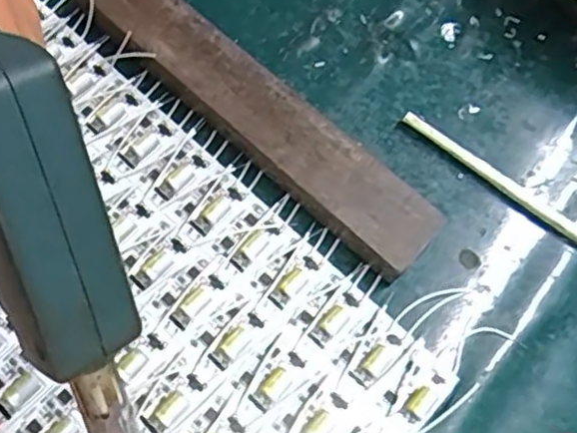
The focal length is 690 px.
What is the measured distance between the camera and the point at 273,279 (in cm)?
29.1

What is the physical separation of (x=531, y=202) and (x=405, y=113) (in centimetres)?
6.9

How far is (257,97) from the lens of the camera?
1.014 feet

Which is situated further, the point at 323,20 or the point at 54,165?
the point at 323,20

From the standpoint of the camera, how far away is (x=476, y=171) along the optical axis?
0.324 meters

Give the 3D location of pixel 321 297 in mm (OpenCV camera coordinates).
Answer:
(13, 33, 291)

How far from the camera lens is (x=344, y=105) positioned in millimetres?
333

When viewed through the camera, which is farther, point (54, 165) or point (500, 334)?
point (500, 334)

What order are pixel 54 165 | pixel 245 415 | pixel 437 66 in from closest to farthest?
1. pixel 54 165
2. pixel 245 415
3. pixel 437 66

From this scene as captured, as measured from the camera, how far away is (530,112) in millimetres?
343

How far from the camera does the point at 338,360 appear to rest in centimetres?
28.2

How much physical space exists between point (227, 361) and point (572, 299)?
5.88 inches

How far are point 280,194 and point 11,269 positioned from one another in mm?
161

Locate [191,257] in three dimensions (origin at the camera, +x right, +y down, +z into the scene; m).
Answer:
(-0.042, 0.017, 0.290)

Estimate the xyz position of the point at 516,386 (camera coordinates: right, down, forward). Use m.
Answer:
(0.090, 0.067, 0.290)

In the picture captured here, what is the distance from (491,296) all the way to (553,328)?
0.027m

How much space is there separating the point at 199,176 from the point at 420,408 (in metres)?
0.132

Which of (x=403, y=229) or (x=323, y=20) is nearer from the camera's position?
(x=403, y=229)

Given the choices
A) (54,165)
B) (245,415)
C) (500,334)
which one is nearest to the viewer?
(54,165)

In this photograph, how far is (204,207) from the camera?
298 mm

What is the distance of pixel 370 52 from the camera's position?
34.7cm

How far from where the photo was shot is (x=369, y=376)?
0.279 meters

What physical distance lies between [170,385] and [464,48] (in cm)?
22.1
